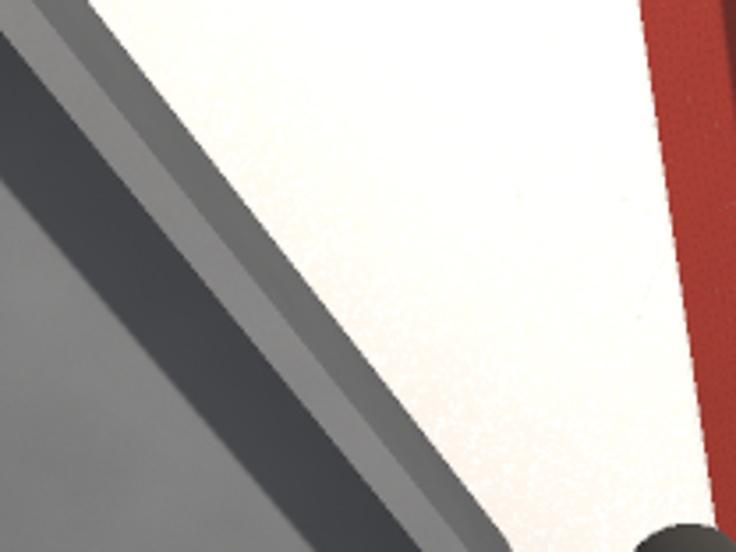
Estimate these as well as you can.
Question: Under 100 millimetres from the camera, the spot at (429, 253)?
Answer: No

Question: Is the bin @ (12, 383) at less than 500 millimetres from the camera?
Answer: Yes

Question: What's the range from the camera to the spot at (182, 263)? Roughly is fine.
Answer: The depth is 274 millimetres.

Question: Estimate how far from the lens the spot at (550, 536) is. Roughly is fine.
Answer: About 300 millimetres from the camera.

